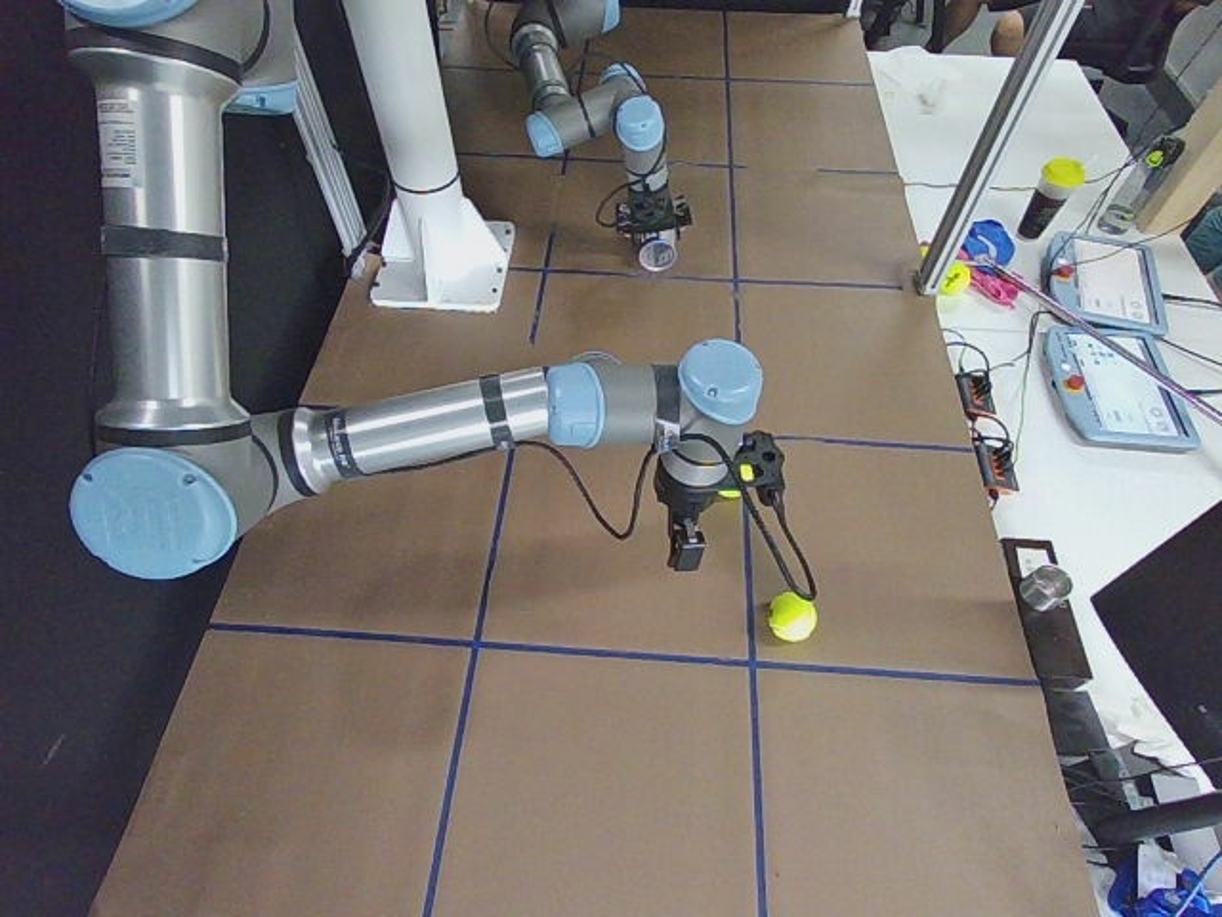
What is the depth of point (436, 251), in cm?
136.4
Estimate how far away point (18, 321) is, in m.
0.748
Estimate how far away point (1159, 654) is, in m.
0.908
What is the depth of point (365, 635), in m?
1.030
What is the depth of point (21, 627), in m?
0.804
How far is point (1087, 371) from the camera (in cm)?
142.0
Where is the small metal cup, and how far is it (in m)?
(1043, 589), 1.077 m
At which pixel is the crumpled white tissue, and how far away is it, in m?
(919, 81), 2.107 m
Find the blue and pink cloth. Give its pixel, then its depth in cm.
(991, 239), 168.0 cm
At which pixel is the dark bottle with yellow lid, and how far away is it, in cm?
(1058, 176), 155.9 cm
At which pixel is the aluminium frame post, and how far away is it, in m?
(1049, 29), 1.015 m
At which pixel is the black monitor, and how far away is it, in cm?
(1165, 608), 88.1 cm
